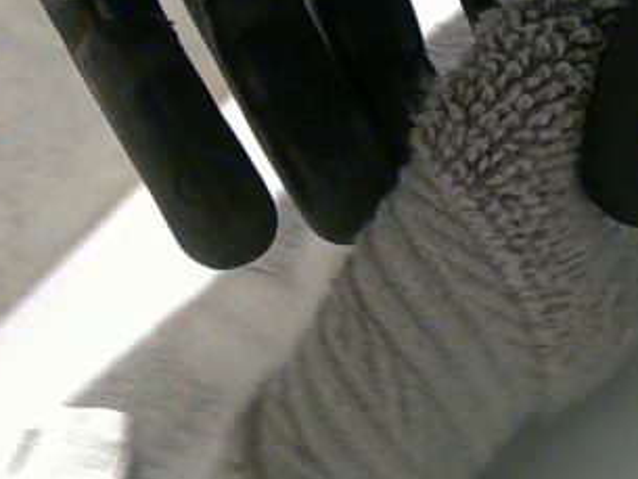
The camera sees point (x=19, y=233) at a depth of 512 millimeters.
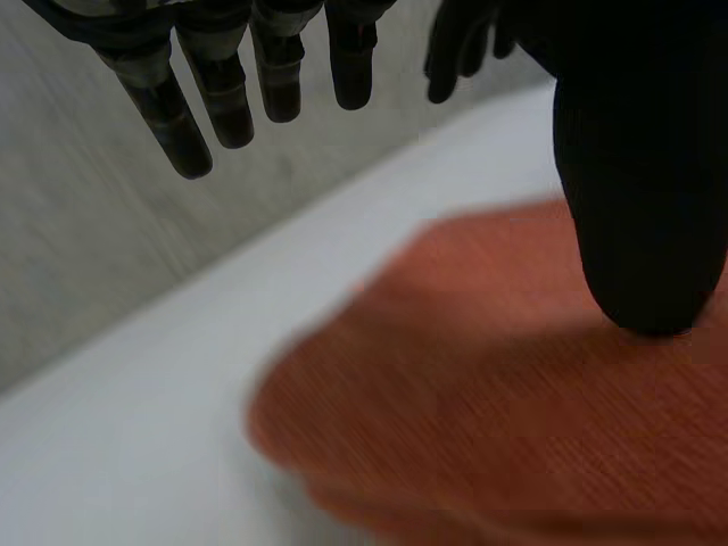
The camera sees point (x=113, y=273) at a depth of 574 millimeters.
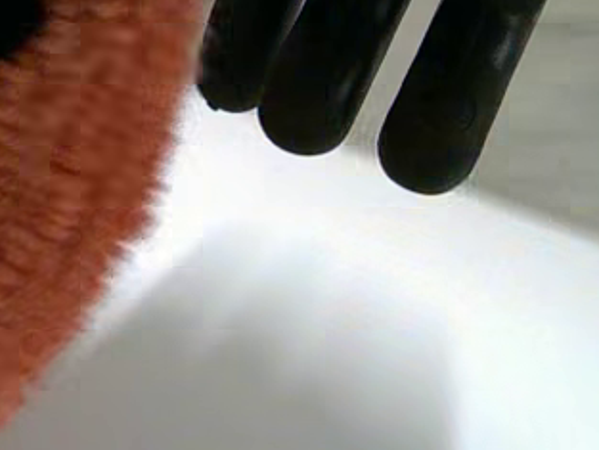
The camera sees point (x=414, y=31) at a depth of 462 millimeters.
